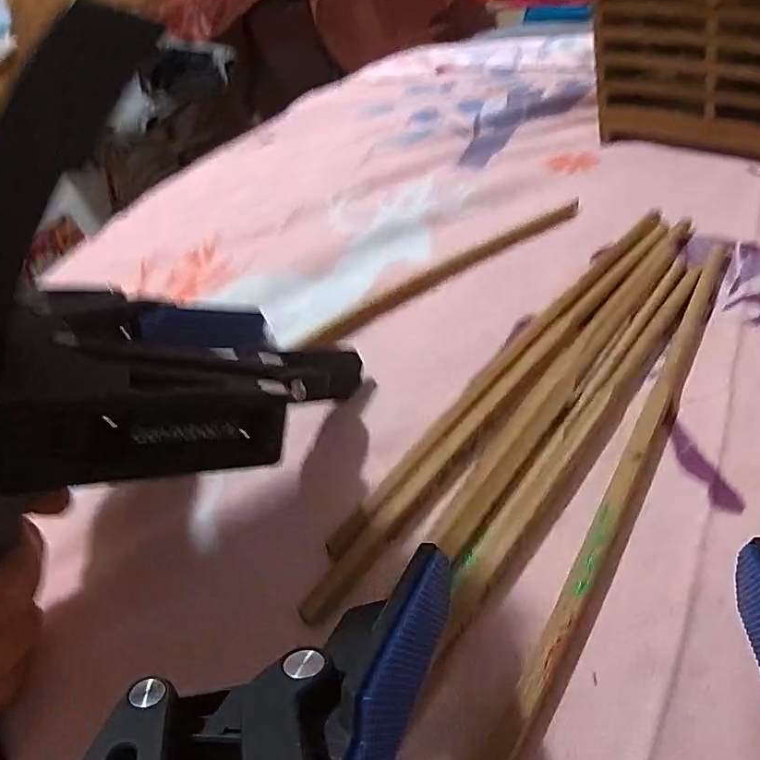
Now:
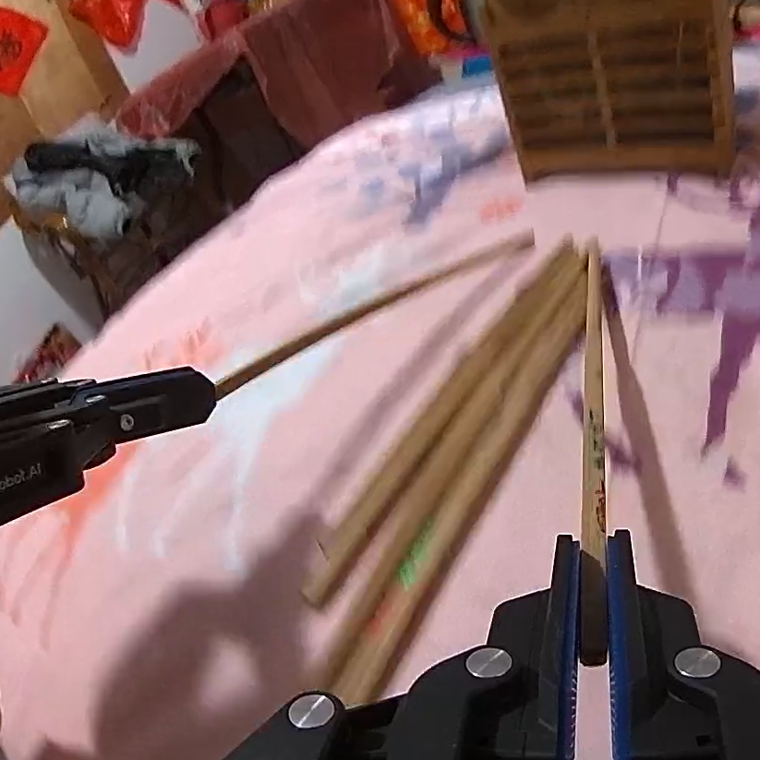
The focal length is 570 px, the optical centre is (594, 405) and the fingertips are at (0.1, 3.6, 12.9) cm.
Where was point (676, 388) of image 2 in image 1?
out of view
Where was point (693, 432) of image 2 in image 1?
out of view
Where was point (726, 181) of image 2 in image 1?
out of view
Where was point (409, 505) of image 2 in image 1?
[458, 503]
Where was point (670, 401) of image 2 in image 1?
out of view
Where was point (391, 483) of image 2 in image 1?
[432, 471]
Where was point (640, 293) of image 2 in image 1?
[740, 293]
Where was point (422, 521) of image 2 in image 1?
[475, 528]
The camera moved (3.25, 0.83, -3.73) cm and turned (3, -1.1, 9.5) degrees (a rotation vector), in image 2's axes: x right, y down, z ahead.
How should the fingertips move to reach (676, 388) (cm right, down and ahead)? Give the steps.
Match in image 1: out of view, so can't triangulate
Depth ≈ 20.3 cm
Right of the camera = (x − centre x) × depth / focal length = (676 − 594) × 20.3 / 570 = 2.9 cm
Down from the camera = (y − centre y) × depth / focal length = (388 − 405) × 20.3 / 570 = -0.6 cm
From the fingertips = (right, down, depth) − fingertips = (2.9, -0.6, 20.3) − (0.1, 3.6, 12.9) = (2.8, -4.2, 7.4) cm
Between the fingers? no
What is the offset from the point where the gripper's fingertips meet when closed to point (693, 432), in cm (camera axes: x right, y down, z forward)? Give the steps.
Match in image 1: out of view, so can't triangulate
Depth ≈ 18.7 cm
Right of the camera = (x − centre x) × depth / focal length = (693 − 594) × 18.7 / 570 = 3.2 cm
Down from the camera = (y − centre y) × depth / focal length = (432 − 405) × 18.7 / 570 = 0.9 cm
From the fingertips = (right, down, depth) − fingertips = (3.2, 0.9, 18.7) − (0.1, 3.6, 12.9) = (3.1, -2.7, 5.8) cm
Between the fingers? no
